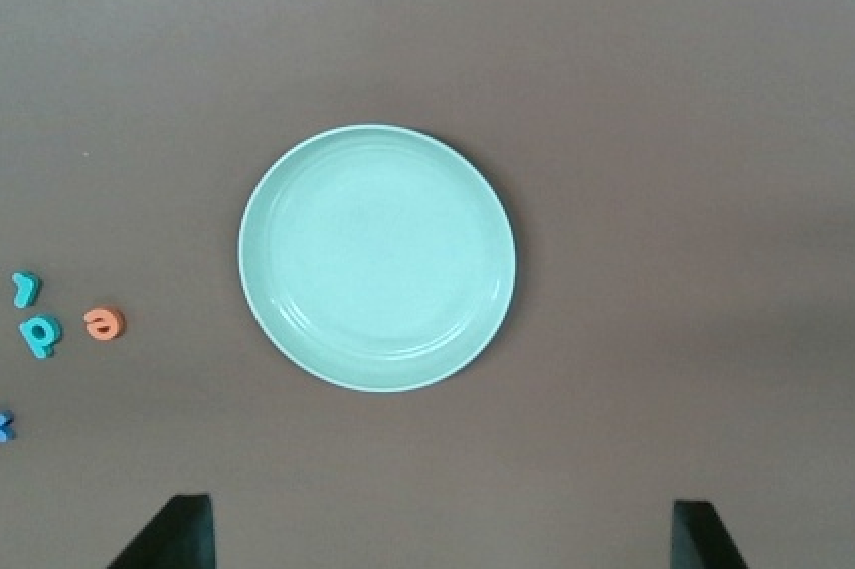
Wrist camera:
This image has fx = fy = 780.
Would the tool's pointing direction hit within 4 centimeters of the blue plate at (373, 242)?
No
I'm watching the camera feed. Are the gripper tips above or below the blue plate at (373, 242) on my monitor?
In the 2D image, the gripper tips are below the blue plate at (373, 242).
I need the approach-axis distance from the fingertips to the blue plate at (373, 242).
0.416 meters from the fingertips.
